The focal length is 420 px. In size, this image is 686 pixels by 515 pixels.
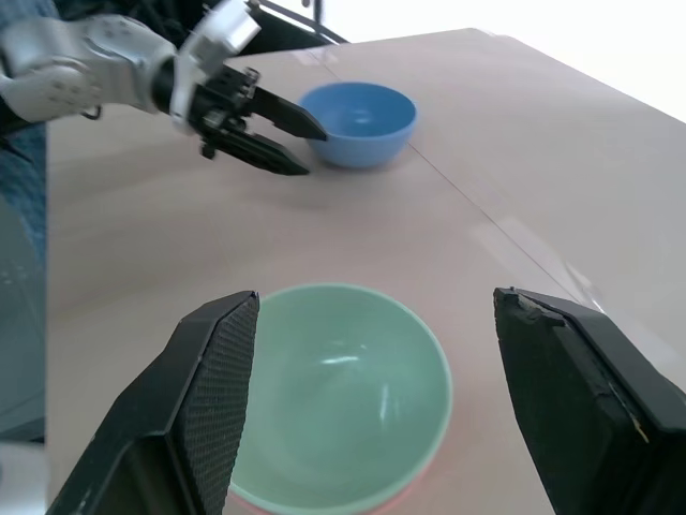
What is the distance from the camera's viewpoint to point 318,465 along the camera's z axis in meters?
0.244

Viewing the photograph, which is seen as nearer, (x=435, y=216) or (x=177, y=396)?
(x=177, y=396)

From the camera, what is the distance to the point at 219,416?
73 millimetres

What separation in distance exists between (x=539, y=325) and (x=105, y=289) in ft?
1.120

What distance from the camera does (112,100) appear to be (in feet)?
1.163

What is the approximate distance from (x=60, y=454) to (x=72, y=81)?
0.885 ft

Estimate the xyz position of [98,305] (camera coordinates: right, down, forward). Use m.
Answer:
(-0.186, 0.037, 0.325)

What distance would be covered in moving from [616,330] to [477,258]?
31.4 cm

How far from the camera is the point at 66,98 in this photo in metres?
0.334

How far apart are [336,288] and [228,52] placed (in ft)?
0.650

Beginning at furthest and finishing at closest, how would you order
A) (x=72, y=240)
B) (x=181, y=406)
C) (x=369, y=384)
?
(x=72, y=240)
(x=369, y=384)
(x=181, y=406)

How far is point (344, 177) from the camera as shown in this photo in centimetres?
44.8

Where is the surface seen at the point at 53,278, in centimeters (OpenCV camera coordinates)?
(-23.3, 1.7, 34.2)

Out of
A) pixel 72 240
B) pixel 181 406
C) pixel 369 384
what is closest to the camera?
pixel 181 406

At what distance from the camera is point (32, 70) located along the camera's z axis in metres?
0.313

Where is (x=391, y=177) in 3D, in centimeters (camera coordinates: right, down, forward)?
(5.8, -8.6, 45.2)

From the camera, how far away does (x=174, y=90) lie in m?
0.337

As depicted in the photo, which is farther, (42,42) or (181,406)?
(42,42)

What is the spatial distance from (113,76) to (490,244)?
0.353 meters

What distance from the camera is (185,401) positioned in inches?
2.39

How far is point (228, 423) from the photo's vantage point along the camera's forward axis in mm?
78

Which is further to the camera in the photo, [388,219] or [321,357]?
[388,219]
